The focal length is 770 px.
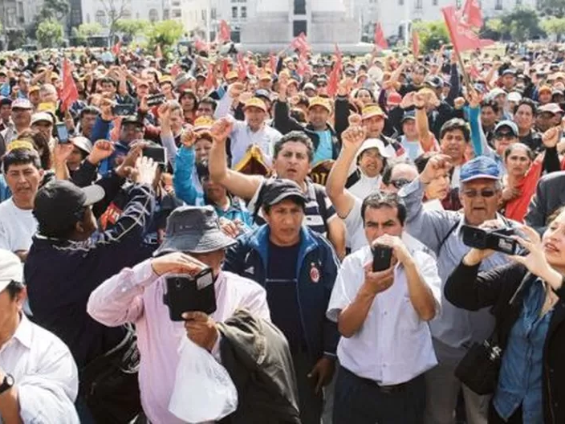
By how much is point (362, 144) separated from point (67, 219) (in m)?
2.80

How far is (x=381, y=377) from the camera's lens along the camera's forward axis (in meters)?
3.54

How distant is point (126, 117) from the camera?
7404 mm

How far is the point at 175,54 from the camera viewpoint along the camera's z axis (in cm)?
4432

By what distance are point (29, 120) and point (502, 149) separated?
17.1 feet

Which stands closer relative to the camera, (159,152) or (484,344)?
(484,344)

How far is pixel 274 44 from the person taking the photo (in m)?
58.7

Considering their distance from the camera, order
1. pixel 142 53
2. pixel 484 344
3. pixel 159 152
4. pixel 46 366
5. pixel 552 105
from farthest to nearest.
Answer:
pixel 142 53
pixel 552 105
pixel 159 152
pixel 484 344
pixel 46 366

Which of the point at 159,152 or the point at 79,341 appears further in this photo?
the point at 159,152

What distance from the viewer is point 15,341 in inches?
111

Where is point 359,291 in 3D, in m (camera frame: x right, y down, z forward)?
(0.34, 0.36, 3.45)

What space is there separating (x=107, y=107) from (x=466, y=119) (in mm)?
4140

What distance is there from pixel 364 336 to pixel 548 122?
6.07 meters

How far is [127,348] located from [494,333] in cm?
174

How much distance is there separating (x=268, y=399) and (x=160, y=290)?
66 cm

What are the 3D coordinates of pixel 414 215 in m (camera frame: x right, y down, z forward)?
(0.73, 0.02, 4.26)

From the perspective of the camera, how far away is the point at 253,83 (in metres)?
14.3

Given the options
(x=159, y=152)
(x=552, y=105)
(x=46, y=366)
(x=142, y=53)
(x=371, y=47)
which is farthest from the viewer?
(x=371, y=47)

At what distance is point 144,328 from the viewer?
333cm

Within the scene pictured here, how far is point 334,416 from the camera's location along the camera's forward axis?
3774 millimetres

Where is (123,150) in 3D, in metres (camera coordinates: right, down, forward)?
(-1.43, -0.56, 7.05)

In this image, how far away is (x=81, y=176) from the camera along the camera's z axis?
199 inches

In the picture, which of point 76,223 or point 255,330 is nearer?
point 255,330
